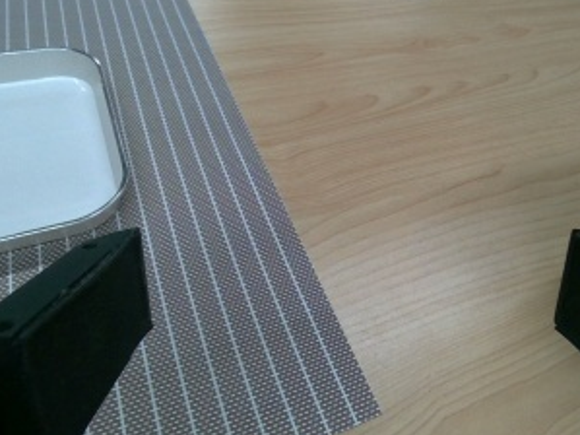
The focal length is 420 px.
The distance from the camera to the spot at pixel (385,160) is 10.9 inches.
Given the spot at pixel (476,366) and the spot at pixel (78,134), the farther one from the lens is the spot at pixel (78,134).
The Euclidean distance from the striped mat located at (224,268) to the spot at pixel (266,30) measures 9.2 inches.
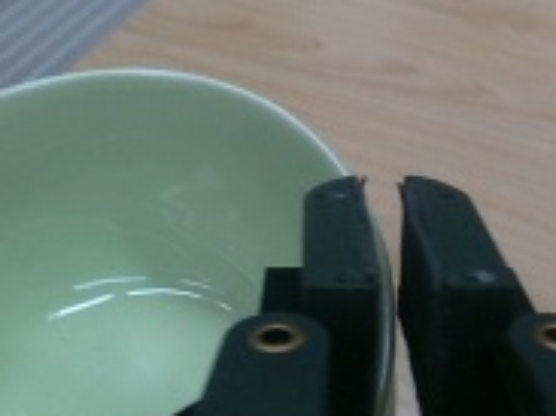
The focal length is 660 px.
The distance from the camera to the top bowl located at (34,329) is 6.3 inches.
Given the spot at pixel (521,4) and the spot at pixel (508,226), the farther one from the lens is the spot at pixel (521,4).
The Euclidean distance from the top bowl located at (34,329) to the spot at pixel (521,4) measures 11.5 inches.
